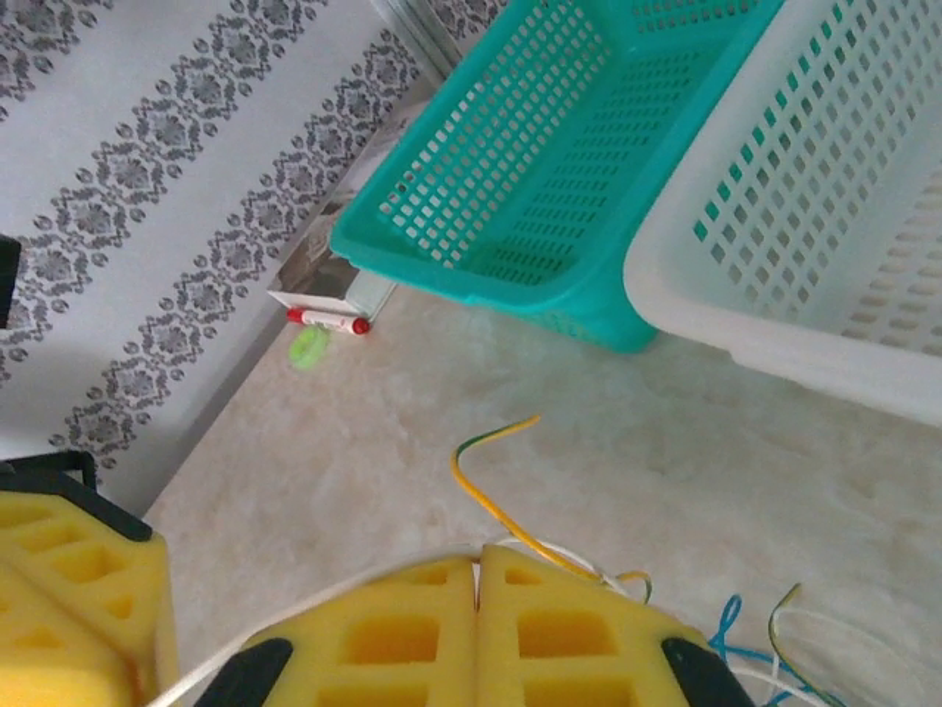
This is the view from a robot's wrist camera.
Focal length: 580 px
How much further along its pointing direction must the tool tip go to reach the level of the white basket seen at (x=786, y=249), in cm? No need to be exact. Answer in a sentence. The fingertips would draw level with the white basket seen at (x=786, y=249) after a forward move of 18 cm.
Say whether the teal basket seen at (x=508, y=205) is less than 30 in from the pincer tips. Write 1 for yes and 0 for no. 1
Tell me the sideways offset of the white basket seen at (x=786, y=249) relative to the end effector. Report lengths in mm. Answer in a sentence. With respect to the gripper tips, the lateral displacement of the white basket seen at (x=786, y=249) is 142 mm right.
